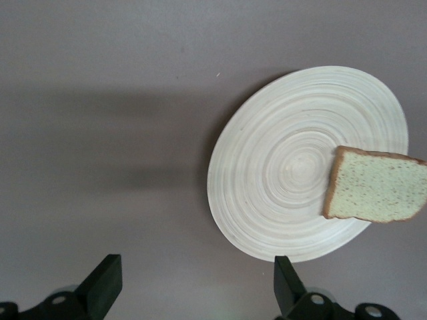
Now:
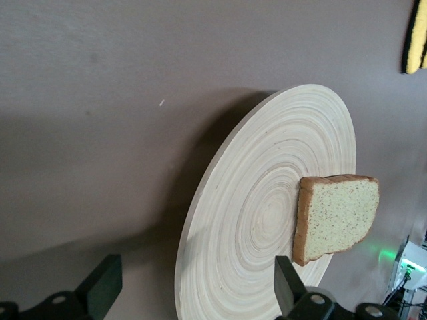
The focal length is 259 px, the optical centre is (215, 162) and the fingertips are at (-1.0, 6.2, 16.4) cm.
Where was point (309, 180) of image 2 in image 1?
[343, 148]
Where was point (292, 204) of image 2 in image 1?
[327, 166]
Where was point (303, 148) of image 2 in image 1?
[340, 120]
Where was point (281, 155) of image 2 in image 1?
[312, 121]
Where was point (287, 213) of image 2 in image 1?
[321, 172]
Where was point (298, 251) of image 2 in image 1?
[326, 206]
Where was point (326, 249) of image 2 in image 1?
[355, 213]
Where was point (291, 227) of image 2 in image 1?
[324, 186]
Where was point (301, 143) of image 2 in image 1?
[336, 115]
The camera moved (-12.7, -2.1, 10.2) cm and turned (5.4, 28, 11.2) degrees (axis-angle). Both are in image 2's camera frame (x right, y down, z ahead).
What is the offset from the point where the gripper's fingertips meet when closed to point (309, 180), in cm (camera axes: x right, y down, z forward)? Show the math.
In image 1: (343, 148)
Lens distortion: small
Corrected for the turn = (343, 148) rotated by (-5.4, -28, -11.2) degrees = (206, 163)
Disparity in x = 206 - 309 = -103 px
Pixels from centre = 206 - 215 = -9 px
Depth = (focal length × move right - pixels from centre × move ahead) / disparity = (259 × (-12.7) - (-9) × 10.2) / (-103) = (-3289.3 - (-91.8)) / (-103) = -3197.5 / (-103) = 31.0 cm
Right of the camera = (x - centre x) × depth / focal length = (309 - 215) × 31.0 / 259 = 11.3 cm
Down from the camera = (y - centre y) × depth / focal length = (180 - 162) × 31.0 / 259 = 2.2 cm
Offset = (right, down, depth) - fingertips = (11.3, 2.2, 31.0) - (-1.0, 6.2, 16.4) = (12.3, -4.0, 14.6) cm
Between the fingers? no
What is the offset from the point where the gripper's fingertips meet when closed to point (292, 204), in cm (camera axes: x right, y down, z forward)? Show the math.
In image 1: (327, 166)
Lens distortion: small
Corrected for the turn = (327, 166) rotated by (-5.4, -28, -11.2) degrees = (196, 181)
Disparity in x = 196 - 292 = -96 px
Pixels from centre = 196 - 215 = -19 px
Depth = (focal length × move right - pixels from centre × move ahead) / disparity = (259 × (-12.7) - (-19) × 10.2) / (-96) = (-3289.3 - (-193.8)) / (-96) = -3095.5 / (-96) = 32.2 cm
Right of the camera = (x - centre x) × depth / focal length = (292 - 215) × 32.2 / 259 = 9.6 cm
Down from the camera = (y - centre y) × depth / focal length = (204 - 162) × 32.2 / 259 = 5.2 cm
Offset = (right, down, depth) - fingertips = (9.6, 5.2, 32.2) - (-1.0, 6.2, 16.4) = (10.6, -1.0, 15.8) cm
Between the fingers? no
